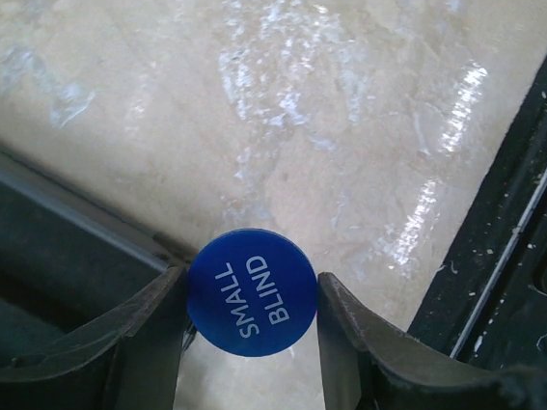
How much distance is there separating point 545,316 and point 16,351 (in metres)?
0.308

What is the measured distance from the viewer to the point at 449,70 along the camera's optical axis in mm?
242

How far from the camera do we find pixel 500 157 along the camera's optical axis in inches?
9.71

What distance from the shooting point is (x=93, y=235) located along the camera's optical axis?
7.98 inches

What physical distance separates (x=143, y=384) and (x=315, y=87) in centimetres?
19.7

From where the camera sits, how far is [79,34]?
9.71 inches

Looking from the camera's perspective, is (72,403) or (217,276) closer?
(72,403)

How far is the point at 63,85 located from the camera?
0.819ft

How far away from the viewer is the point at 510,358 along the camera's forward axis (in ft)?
0.823

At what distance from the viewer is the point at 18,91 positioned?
25.1 centimetres

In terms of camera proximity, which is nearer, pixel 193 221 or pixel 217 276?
pixel 217 276

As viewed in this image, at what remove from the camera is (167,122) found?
0.819 ft

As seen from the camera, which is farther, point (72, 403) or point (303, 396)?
point (303, 396)

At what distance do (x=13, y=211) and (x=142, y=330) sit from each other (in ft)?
0.587

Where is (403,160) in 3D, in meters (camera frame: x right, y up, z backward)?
(0.078, 0.026, -0.248)

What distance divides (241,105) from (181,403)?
0.191m

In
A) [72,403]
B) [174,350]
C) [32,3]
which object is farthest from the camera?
[32,3]

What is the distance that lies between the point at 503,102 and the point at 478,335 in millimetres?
141

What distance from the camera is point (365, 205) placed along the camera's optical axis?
0.251 meters

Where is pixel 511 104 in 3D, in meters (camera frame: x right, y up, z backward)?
(0.140, 0.059, -0.243)

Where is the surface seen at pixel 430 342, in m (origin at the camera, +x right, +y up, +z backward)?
(0.098, -0.086, -0.257)

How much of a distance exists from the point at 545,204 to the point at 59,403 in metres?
0.271

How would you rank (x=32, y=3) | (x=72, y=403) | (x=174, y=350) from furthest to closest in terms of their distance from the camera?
(x=32, y=3)
(x=174, y=350)
(x=72, y=403)
